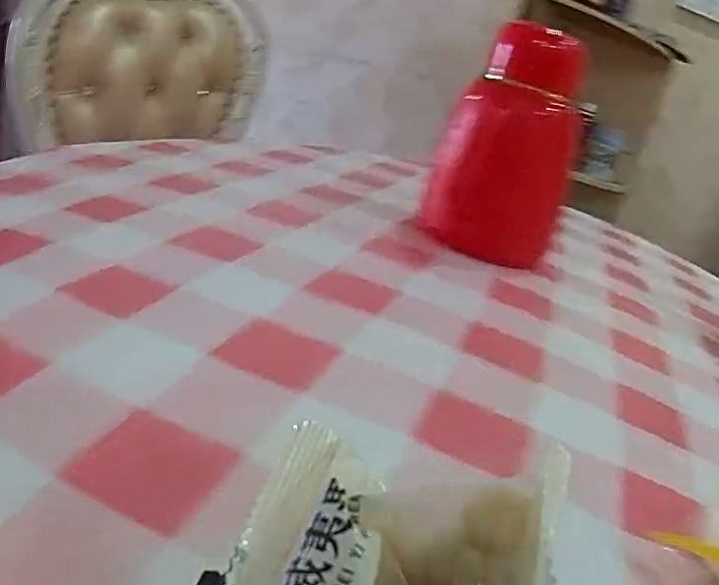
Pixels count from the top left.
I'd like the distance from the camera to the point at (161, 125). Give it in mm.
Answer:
1101 mm
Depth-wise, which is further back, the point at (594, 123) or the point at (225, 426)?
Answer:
the point at (594, 123)
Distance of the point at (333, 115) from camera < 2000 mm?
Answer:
yes
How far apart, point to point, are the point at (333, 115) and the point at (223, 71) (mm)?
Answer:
276 mm
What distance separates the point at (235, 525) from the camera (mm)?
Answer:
201 mm
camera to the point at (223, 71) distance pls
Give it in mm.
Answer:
1176 mm
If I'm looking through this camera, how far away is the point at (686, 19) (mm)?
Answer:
1231 mm
